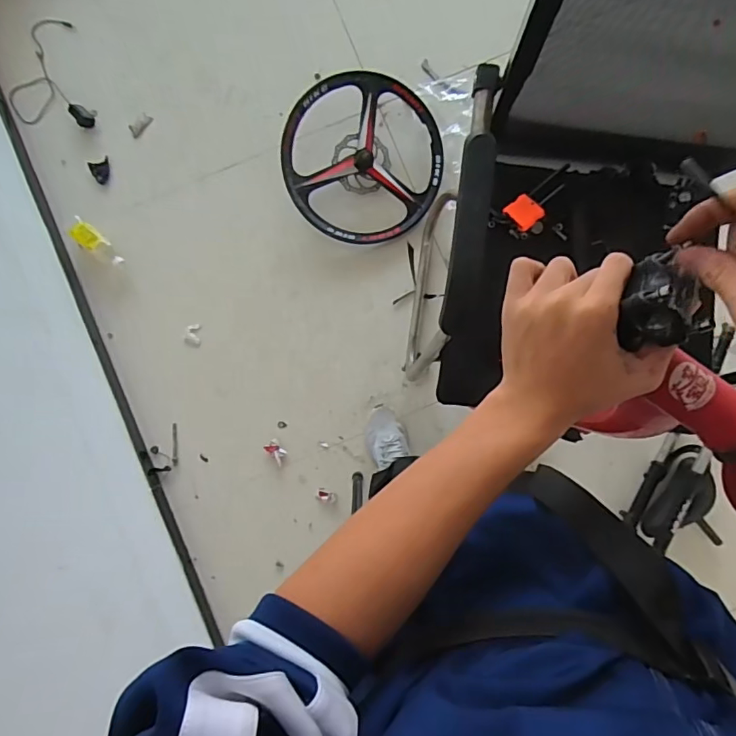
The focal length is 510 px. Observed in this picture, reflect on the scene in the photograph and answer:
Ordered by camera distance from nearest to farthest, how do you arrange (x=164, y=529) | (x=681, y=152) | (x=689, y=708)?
1. (x=689, y=708)
2. (x=681, y=152)
3. (x=164, y=529)

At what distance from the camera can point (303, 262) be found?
51.70 inches

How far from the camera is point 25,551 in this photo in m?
0.805

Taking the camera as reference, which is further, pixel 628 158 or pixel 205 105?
pixel 205 105

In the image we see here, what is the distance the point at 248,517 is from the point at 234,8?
1.355 m

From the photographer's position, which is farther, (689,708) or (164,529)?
(164,529)

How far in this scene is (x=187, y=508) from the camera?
1338 mm

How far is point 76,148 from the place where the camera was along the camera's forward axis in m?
1.338

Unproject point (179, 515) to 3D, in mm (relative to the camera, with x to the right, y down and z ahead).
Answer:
(-494, 385, 1340)

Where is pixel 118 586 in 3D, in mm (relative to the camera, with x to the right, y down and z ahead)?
(-503, 440, 1035)

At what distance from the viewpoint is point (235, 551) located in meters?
1.328

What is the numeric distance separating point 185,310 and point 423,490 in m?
1.178

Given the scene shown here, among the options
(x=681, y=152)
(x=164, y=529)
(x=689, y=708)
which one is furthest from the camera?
(x=164, y=529)

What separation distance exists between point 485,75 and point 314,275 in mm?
700

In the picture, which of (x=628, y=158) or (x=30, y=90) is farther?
(x=30, y=90)

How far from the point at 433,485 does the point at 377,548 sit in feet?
0.166

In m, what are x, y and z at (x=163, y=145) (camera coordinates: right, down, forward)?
(-0.543, -0.590, 1.346)

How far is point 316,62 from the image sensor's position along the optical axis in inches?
52.77

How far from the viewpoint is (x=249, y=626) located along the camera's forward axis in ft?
0.932

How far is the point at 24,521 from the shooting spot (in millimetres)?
823

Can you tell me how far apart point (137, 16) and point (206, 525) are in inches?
53.55

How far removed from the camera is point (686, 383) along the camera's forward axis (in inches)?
13.72

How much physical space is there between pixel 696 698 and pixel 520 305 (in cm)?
24.8
